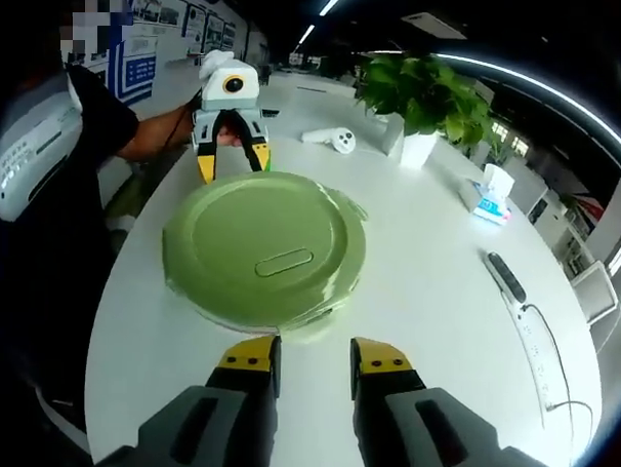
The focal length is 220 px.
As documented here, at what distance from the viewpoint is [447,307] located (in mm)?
226

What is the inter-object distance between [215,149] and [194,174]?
0.14 m

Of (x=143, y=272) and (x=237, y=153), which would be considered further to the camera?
(x=237, y=153)

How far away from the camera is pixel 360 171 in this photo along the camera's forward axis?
0.44m

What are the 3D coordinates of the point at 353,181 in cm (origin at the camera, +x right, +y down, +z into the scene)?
(8.2, -10.1, 40.6)

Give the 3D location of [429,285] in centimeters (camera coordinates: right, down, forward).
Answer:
(15.7, 6.9, 24.9)

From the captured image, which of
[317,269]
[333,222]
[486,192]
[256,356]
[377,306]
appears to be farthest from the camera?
[486,192]

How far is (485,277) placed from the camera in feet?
0.91

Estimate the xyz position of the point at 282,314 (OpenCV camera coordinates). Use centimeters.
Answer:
(-1.7, 4.9, 12.4)

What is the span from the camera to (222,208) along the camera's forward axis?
18.1 cm

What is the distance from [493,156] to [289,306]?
16.013 ft

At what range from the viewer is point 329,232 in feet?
0.59

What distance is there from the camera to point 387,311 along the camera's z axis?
21.5 cm

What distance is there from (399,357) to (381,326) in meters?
0.13

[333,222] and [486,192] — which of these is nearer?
[333,222]

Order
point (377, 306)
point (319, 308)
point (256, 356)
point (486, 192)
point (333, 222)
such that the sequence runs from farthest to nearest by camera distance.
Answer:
1. point (486, 192)
2. point (377, 306)
3. point (333, 222)
4. point (319, 308)
5. point (256, 356)

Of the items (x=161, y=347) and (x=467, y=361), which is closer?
(x=161, y=347)

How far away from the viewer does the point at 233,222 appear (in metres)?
0.17

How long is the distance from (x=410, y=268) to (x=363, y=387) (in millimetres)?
232

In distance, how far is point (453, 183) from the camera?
0.55m

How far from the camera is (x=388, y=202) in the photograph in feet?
1.22

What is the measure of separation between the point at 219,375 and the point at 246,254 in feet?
0.32

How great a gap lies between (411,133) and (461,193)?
8.61 inches
